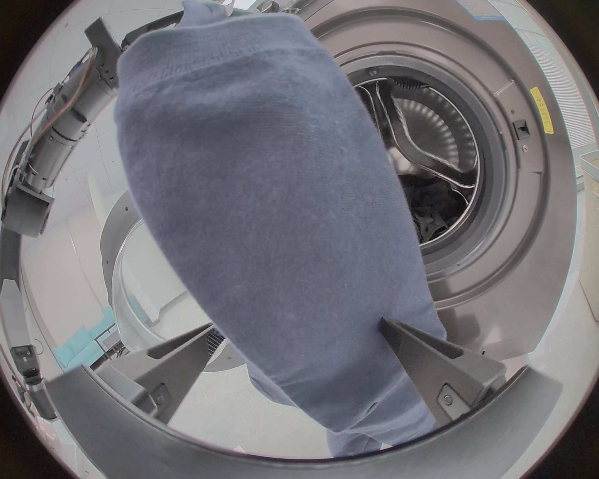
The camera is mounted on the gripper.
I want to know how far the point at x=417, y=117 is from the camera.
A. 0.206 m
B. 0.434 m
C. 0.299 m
C.

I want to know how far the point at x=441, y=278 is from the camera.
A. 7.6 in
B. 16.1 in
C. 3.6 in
A.

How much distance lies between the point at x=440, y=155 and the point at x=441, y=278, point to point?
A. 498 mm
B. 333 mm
B.

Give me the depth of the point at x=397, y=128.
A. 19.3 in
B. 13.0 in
B.

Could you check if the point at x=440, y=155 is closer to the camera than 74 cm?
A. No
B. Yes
B.

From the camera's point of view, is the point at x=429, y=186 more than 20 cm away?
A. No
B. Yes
B.

